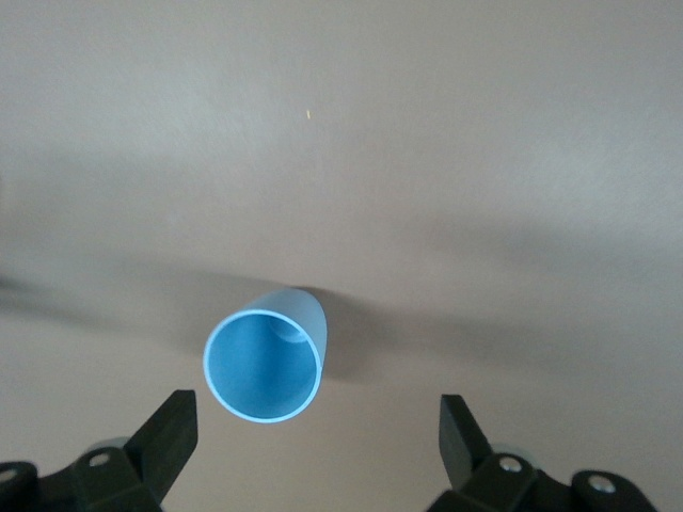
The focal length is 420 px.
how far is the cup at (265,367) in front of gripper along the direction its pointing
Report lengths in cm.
16.5
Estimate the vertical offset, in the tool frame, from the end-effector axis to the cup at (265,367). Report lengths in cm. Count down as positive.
3.8
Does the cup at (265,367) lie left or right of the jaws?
left
